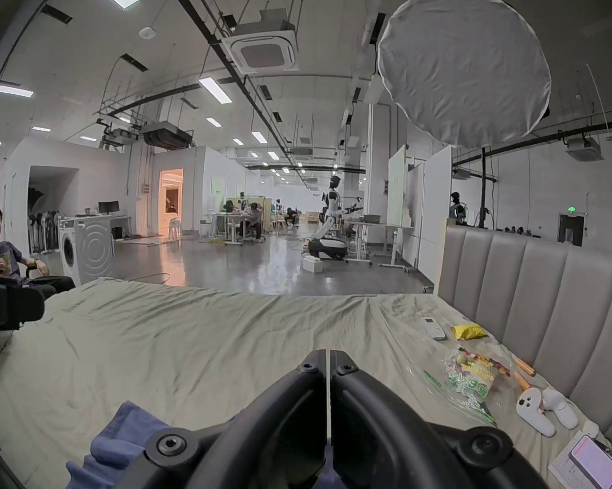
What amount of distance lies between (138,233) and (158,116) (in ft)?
12.20

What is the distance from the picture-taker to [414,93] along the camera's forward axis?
2.857 feet

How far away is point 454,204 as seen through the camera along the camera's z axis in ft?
12.89

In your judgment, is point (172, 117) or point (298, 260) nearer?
point (298, 260)

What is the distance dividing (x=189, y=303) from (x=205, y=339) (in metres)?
0.31

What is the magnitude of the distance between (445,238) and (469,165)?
9.19 m

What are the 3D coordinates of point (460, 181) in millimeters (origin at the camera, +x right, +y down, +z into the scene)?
(6133, -2639, 7386)

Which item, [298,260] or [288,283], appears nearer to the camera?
[288,283]

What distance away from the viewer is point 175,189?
6.81 m

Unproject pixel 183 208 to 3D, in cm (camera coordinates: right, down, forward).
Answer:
(-393.7, -119.0, 657.3)

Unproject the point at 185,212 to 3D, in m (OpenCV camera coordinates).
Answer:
(-3.856, -1.046, 6.579)

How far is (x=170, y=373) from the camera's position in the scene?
41.6 centimetres

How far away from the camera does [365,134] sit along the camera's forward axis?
21.298 ft

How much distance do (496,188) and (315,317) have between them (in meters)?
9.04

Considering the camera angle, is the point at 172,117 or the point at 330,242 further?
the point at 172,117

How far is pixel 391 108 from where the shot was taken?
5.32 m

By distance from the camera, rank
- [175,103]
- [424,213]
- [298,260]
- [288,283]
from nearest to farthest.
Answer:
[288,283]
[424,213]
[298,260]
[175,103]

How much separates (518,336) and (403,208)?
336.3 cm

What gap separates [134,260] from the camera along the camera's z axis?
3629 mm

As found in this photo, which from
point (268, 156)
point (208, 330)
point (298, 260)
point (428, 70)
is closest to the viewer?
point (208, 330)

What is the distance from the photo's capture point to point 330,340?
0.62m

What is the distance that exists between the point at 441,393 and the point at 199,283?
2886 millimetres

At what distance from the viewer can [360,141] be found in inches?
265.72
